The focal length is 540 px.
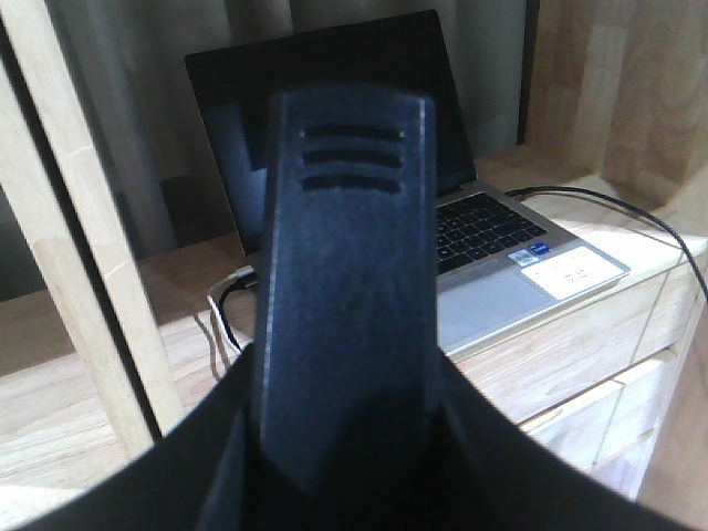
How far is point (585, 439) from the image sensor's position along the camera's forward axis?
65.3 centimetres

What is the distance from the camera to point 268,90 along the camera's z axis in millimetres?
586

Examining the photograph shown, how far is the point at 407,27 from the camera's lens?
2.128ft

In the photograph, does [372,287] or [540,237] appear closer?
[372,287]

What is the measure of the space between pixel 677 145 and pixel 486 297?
0.968 ft

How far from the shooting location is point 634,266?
1.776ft

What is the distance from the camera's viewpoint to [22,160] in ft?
0.813

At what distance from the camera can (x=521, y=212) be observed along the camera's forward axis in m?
0.615

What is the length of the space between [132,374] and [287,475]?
11.16 inches

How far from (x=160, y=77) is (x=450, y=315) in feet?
1.358

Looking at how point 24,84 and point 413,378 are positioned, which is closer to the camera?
point 413,378

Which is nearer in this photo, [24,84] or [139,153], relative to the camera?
[24,84]

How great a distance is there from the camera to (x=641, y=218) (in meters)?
0.614

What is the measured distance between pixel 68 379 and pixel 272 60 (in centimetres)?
37.2

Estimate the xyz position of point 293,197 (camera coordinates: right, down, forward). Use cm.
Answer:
(-0.8, -0.8, 9.3)

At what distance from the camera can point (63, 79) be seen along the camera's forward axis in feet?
0.797

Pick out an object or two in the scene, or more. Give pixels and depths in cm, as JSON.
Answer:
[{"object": "stapler", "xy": [349, 221], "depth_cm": 9.3}]

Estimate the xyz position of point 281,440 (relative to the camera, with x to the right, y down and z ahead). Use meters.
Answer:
(-0.009, 0.032, 0.089)
